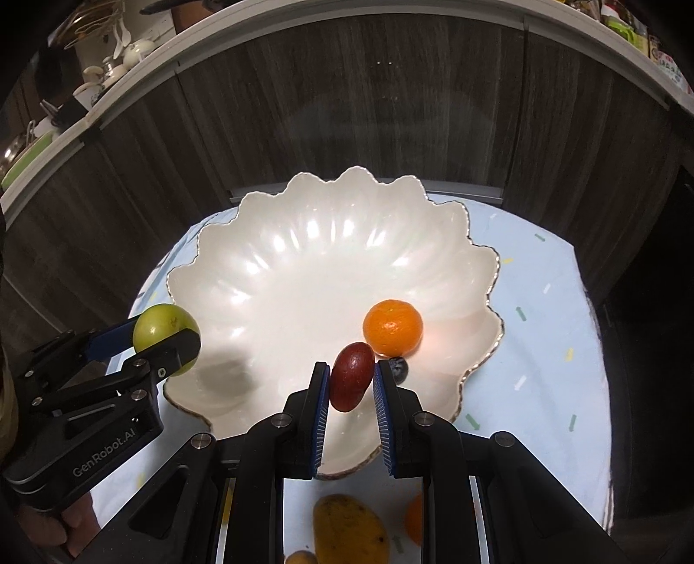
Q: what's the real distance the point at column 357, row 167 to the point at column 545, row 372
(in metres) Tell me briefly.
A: Around 0.273 metres, point to point.
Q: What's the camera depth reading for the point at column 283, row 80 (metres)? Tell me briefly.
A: 0.317 metres or so.
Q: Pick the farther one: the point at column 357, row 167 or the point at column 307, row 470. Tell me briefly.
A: The point at column 357, row 167 is the more distant one.
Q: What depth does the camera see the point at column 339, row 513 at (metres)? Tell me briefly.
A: Roughly 0.131 metres.
